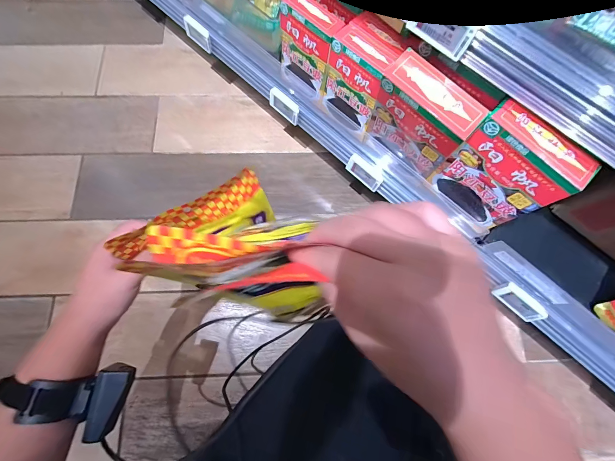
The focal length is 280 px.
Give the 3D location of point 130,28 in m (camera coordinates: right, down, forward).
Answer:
(-0.440, -0.504, 0.688)

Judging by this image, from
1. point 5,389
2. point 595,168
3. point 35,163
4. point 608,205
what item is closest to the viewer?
point 5,389

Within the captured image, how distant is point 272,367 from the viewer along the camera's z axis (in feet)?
1.11

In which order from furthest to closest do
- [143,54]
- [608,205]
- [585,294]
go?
[143,54]
[585,294]
[608,205]

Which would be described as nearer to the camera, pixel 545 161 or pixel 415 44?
pixel 545 161

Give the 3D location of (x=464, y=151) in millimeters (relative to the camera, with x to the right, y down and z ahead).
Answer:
(206, -103, 363)

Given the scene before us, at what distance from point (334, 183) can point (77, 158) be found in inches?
21.73

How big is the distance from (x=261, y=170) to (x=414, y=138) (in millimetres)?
349

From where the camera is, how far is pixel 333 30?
0.37 metres

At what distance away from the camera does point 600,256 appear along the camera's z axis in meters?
0.43

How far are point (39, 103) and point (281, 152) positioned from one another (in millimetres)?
572

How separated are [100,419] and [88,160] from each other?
1.738ft

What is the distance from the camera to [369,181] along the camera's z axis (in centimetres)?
48.8

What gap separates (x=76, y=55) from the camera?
25.22 inches

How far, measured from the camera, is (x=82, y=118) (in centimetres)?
63.1

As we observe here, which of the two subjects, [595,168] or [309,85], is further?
[309,85]

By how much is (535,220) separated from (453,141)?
264 millimetres

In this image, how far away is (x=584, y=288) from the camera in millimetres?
440

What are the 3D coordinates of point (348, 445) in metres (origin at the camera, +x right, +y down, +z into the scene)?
(0.041, 0.215, 0.277)

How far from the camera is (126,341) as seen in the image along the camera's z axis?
50.9cm

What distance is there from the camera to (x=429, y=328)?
0.13 meters

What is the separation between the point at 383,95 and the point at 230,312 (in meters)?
0.45
